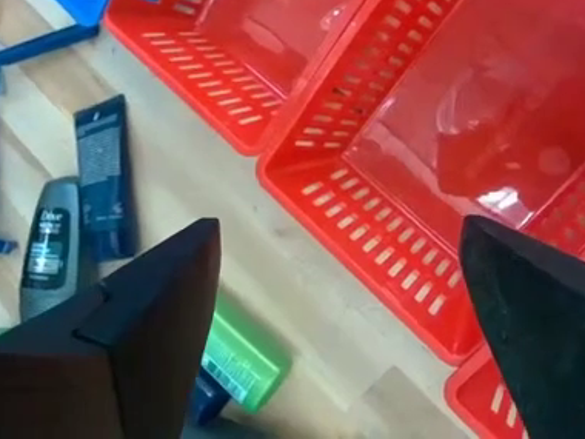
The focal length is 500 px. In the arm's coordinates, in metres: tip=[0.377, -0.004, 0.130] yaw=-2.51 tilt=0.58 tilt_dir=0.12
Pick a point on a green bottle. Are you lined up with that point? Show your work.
Green bottle: at (237, 362)
Where the gripper would land: (476, 180)
Offset right in the image ≈ -0.114 m
Offset up in the image ≈ -0.102 m
Image right, in the arm's axes = (cos(yaw), sin(yaw)) = (cos(-2.51), sin(-2.51)) = (-0.807, -0.590)
Image up, in the arm's axes = (-sin(yaw), cos(yaw)) = (0.590, -0.807)
Move = offset right · image right + offset up · image up = -0.114 · (-0.807, -0.590) + (-0.102) · (0.590, -0.807) = (0.032, 0.150) m
Goal = tip + move = (0.377, -0.004) + (0.032, 0.150) = (0.409, 0.146) m
Distance to move = √(0.032² + 0.150²) = 0.153 m
Lined up (within 0.02 m)? 0.153 ≥ 0.02, so no
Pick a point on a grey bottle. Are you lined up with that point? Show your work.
Grey bottle: at (48, 247)
Where the gripper would land: (476, 180)
Offset right in the image ≈ -0.253 m
Offset up in the image ≈ -0.054 m
Image right, in the arm's axes = (cos(yaw), sin(yaw)) = (cos(-2.51), sin(-2.51)) = (-0.807, -0.590)
Image up, in the arm's axes = (-sin(yaw), cos(yaw)) = (0.590, -0.807)
Move = offset right · image right + offset up · image up = -0.253 · (-0.807, -0.590) + (-0.054) · (0.590, -0.807) = (0.172, 0.193) m
Goal = tip + move = (0.377, -0.004) + (0.172, 0.193) = (0.549, 0.189) m
Distance to move = √(0.172² + 0.193²) = 0.259 m
Lined up (within 0.02 m)? 0.259 ≥ 0.02, so no
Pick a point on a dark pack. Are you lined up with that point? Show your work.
Dark pack: at (103, 177)
Where the gripper would land: (476, 180)
Offset right in the image ≈ -0.218 m
Offset up in the image ≈ -0.009 m
Image right, in the arm's axes = (cos(yaw), sin(yaw)) = (cos(-2.51), sin(-2.51)) = (-0.807, -0.590)
Image up, in the arm's axes = (-sin(yaw), cos(yaw)) = (0.590, -0.807)
Move = offset right · image right + offset up · image up = -0.218 · (-0.807, -0.590) + (-0.009) · (0.590, -0.807) = (0.171, 0.136) m
Goal = tip + move = (0.377, -0.004) + (0.171, 0.136) = (0.548, 0.132) m
Distance to move = √(0.171² + 0.136²) = 0.218 m
Lined up (within 0.02 m)? 0.218 ≥ 0.02, so no
